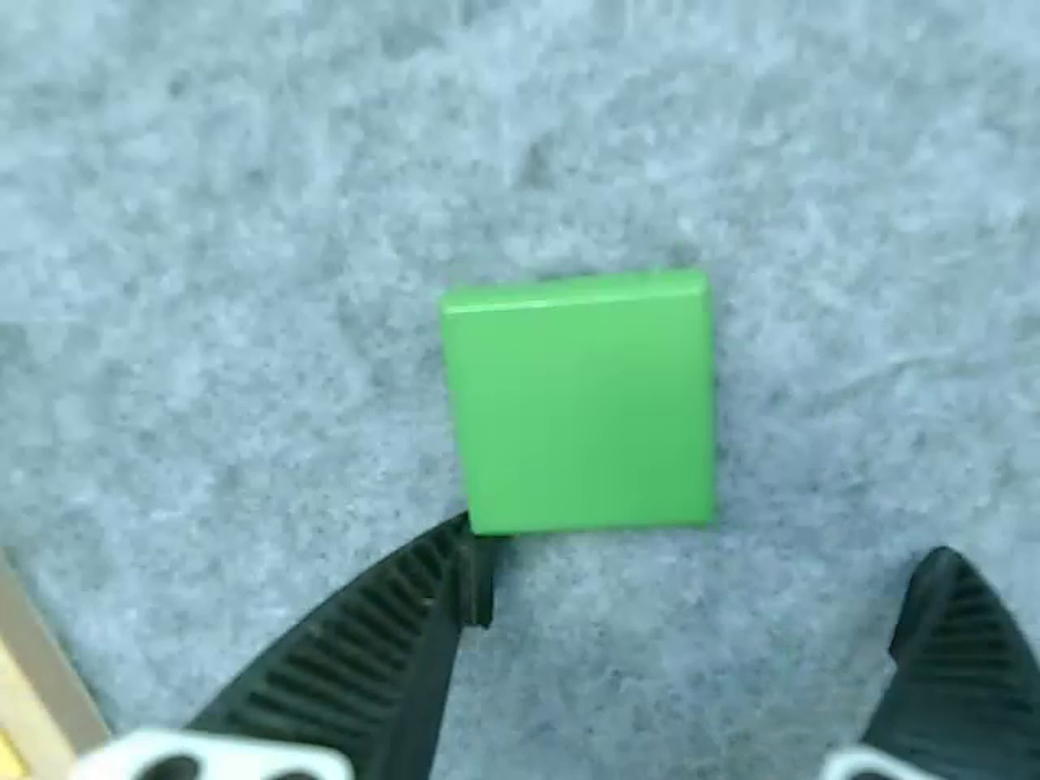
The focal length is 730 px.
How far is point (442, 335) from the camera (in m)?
0.096
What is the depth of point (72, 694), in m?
0.125
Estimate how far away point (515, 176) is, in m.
0.095
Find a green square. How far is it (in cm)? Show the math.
Position in the image: (582, 382)
Opposite edges: (453, 409), (713, 396)
Size in the image = √((713 - 453)² + (409 - 396)²) = 260 px
True size ≈ 3.4 cm
Distance = focal length × true size / size in the image = 730 × 3.4 / 260 = 9.5 cm
